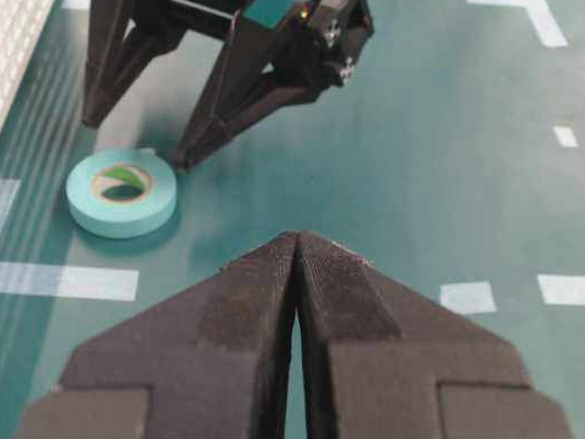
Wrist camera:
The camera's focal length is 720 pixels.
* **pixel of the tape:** (x=122, y=191)
